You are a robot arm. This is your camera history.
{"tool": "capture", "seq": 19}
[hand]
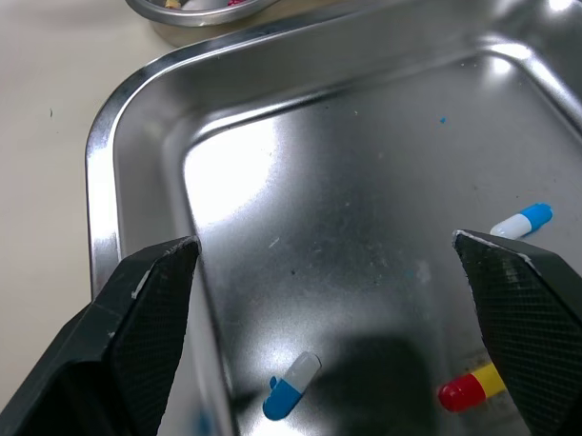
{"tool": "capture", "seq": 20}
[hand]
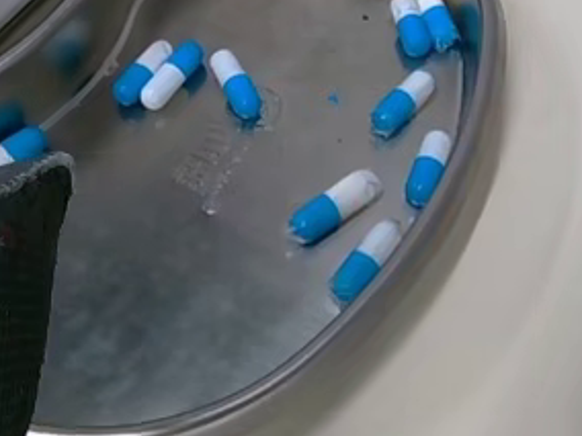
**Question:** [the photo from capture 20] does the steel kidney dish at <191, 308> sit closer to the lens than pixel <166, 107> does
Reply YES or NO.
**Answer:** YES.

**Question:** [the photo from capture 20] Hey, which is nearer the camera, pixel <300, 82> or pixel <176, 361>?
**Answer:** Pixel <176, 361>.

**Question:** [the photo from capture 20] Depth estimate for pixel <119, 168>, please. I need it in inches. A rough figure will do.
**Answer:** 8 in.

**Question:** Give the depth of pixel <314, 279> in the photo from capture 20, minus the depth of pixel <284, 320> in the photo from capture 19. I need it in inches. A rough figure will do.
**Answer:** 2 in.

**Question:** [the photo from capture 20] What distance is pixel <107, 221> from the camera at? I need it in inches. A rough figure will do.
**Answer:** 7 in.

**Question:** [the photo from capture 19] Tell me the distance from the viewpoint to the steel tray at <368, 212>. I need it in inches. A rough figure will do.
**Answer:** 6 in.

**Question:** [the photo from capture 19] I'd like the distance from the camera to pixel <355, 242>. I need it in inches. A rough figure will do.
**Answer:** 5 in.

